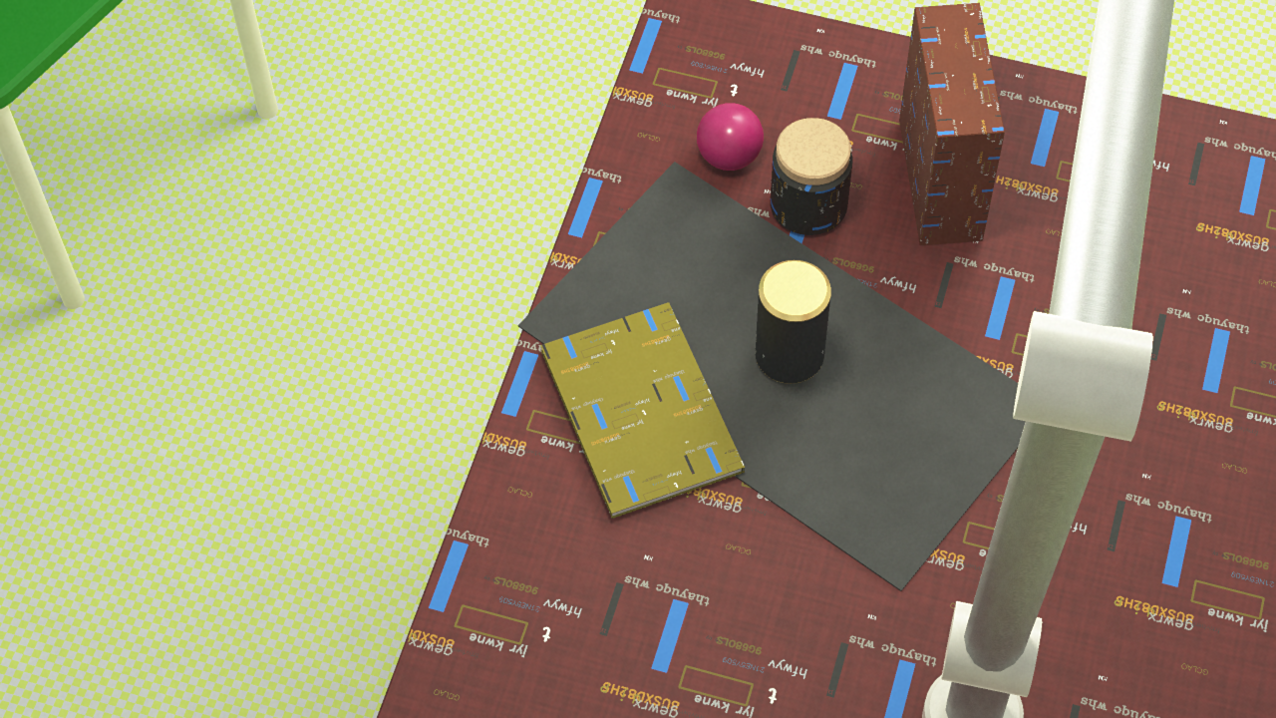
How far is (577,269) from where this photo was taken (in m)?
2.363

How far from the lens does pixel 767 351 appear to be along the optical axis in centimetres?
225.9

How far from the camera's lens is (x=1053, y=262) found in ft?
7.755

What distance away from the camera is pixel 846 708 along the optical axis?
213.2 centimetres

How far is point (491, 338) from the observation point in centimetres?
311.6

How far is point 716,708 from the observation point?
2133mm

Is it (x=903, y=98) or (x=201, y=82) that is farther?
(x=201, y=82)

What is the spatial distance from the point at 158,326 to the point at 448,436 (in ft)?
1.366

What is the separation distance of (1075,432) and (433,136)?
1932 millimetres

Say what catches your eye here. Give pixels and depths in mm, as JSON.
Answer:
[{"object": "ball", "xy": [730, 137], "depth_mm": 2370}, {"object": "can", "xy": [792, 321], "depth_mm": 2194}]

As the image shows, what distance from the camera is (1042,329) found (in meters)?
1.419

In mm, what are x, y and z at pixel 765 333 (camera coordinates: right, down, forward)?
(118, -24, 2237)

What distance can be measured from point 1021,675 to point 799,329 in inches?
16.30

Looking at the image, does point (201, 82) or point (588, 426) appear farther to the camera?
point (201, 82)

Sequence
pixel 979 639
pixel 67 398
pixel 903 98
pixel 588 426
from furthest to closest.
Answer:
pixel 67 398
pixel 903 98
pixel 588 426
pixel 979 639

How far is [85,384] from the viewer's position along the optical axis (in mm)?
3090

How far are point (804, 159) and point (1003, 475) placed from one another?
13.93 inches

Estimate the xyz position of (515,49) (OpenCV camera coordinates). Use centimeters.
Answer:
(-16.9, -42.9, 335.2)
